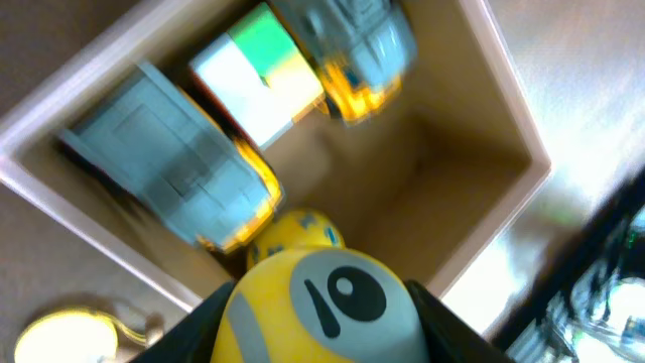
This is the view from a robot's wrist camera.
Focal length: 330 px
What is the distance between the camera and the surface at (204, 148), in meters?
It's about 0.147 meters away.

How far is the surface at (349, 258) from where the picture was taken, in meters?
I'd estimate 0.085 meters.

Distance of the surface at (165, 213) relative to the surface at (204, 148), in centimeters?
Roughly 3.2 centimeters in a straight line.

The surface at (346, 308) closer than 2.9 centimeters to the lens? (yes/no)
No.

